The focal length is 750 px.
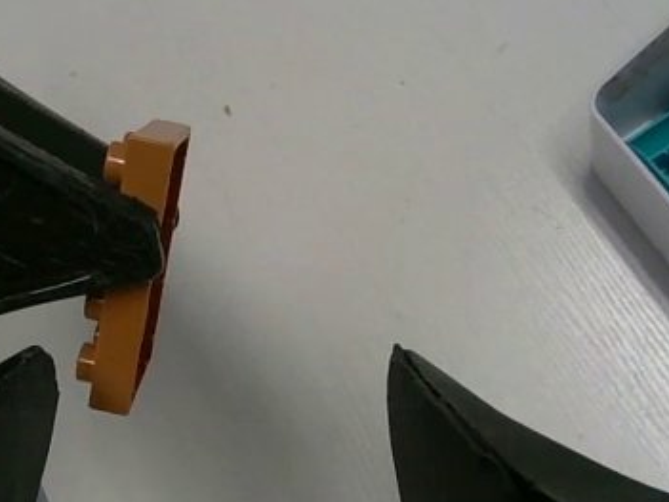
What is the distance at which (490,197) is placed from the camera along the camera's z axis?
376 millimetres

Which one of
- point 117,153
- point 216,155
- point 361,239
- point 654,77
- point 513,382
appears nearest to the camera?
point 117,153

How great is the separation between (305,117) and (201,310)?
121mm

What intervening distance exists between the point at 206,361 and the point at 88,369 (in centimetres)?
23.9

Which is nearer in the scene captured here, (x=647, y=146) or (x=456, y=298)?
(x=647, y=146)

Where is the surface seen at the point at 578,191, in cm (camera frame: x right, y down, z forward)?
(11.3, -2.7, 36.5)

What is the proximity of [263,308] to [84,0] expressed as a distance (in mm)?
253

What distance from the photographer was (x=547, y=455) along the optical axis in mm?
96

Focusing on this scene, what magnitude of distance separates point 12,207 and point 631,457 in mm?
286

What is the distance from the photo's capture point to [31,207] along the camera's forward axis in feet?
0.47

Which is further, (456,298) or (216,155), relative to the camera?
(216,155)

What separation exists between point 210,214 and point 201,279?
0.123 ft

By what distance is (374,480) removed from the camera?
360 millimetres

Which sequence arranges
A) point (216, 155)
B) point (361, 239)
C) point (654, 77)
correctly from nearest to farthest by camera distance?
point (654, 77), point (361, 239), point (216, 155)

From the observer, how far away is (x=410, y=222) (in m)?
0.39

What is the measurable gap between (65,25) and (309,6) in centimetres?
17.5

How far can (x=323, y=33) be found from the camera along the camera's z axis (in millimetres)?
427

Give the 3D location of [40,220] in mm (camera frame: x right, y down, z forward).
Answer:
(-59, -6, 145)

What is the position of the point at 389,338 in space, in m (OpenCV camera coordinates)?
(0.027, 0.044, 0.374)

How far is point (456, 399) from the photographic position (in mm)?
118

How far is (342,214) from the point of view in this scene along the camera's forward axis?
0.40 m

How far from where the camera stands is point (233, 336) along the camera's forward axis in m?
0.40

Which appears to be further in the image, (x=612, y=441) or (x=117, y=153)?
(x=612, y=441)
